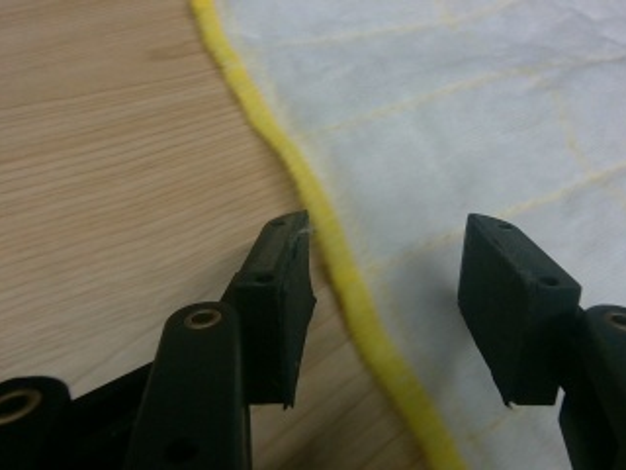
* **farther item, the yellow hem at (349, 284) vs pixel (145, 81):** Pixel (145, 81).
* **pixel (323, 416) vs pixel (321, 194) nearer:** Pixel (323, 416).
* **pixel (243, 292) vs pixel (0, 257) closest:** Pixel (243, 292).
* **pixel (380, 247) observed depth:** 11.8 centimeters.
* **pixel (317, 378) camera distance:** 10.0 centimeters.
